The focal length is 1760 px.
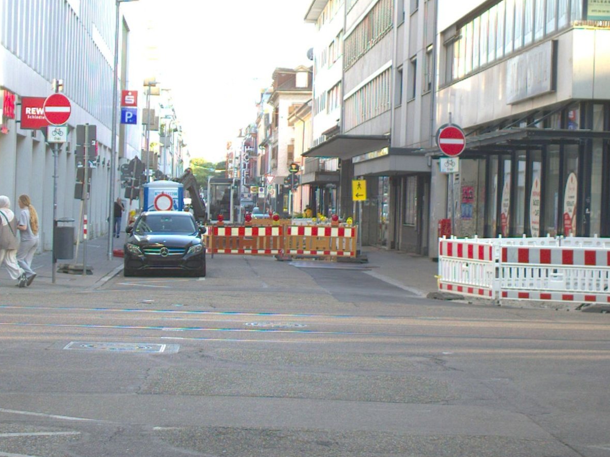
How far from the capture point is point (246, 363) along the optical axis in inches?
674

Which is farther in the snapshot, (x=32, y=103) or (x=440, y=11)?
(x=440, y=11)

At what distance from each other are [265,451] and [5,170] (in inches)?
1020

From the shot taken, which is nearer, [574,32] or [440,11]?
[574,32]

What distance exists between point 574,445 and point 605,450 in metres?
0.23

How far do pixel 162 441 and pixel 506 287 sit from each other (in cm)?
1932

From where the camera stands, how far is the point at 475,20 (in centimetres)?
4849

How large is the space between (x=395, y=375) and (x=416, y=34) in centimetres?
4828

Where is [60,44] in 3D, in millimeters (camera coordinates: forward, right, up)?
(47315, -6609, 4933)

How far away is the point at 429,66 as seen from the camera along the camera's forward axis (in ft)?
200

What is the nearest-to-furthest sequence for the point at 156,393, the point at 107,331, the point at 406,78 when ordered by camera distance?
the point at 156,393
the point at 107,331
the point at 406,78

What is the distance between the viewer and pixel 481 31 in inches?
1909

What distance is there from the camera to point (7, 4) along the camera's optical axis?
116 ft

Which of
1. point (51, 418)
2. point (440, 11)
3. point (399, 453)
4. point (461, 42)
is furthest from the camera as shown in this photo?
point (440, 11)

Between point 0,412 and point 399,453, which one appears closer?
point 399,453

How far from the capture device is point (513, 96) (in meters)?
41.7

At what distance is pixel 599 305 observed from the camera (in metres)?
29.3

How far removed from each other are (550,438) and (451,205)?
4010 cm

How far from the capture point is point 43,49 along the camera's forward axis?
141 feet

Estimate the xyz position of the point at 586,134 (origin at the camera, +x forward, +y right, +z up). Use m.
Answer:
(32.39, 5.14, 1.71)

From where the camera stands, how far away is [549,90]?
36.7 meters

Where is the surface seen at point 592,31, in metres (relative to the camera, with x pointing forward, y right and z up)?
(33.60, 5.44, 3.71)

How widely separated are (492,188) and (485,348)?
2711 cm
